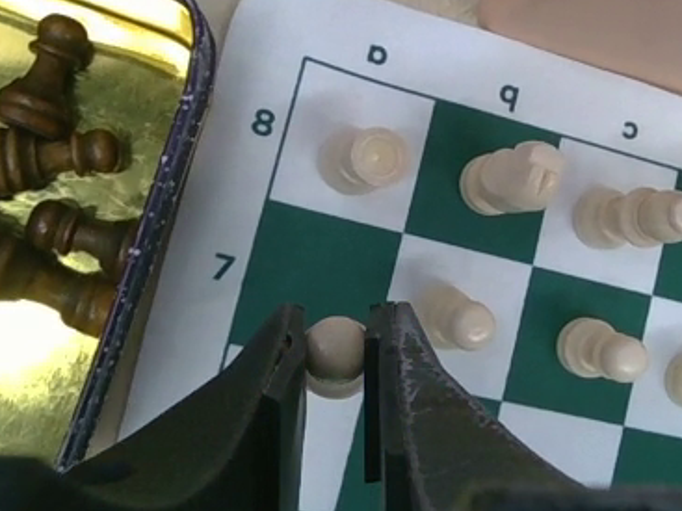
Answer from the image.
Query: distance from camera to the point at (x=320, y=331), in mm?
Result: About 137 mm
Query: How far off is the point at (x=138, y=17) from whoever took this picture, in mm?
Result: About 181 mm
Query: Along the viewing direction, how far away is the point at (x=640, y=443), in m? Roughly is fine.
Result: About 0.22 m
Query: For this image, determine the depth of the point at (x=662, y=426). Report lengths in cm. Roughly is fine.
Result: About 22 cm
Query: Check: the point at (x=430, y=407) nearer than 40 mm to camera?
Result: No
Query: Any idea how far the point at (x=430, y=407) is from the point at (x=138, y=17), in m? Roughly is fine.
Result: About 0.13 m
